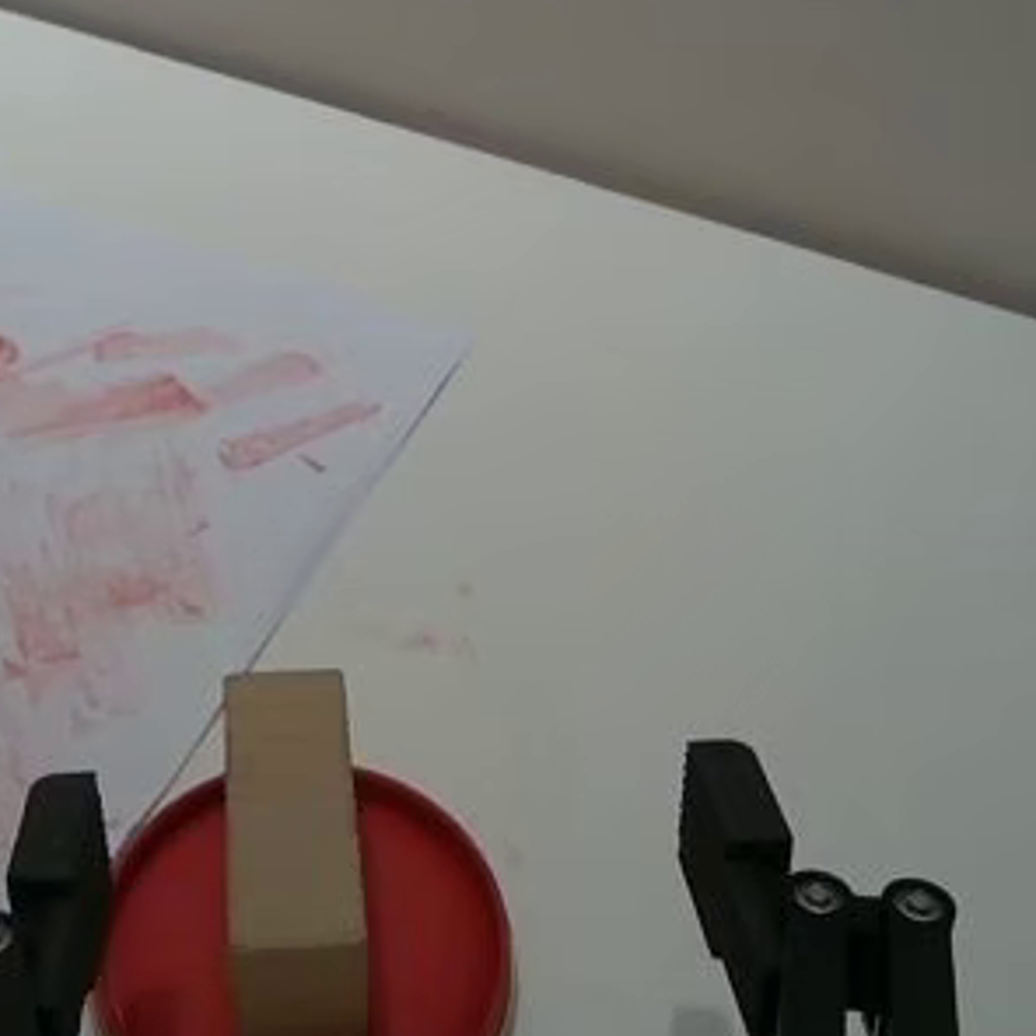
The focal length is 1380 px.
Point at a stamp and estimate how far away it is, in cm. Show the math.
Location: (295, 862)
Edge pixels: (229, 865), (362, 858)
Size in the image = √((362 - 229)² + (865 - 858)²) = 133 px
Physical size ≈ 1.9 cm
Depth = focal length · physical size / size in the image = 1380 · 1.9 / 133 = 19.7 cm
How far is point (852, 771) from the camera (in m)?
0.249
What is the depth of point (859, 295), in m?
0.351
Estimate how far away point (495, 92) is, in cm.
40.8
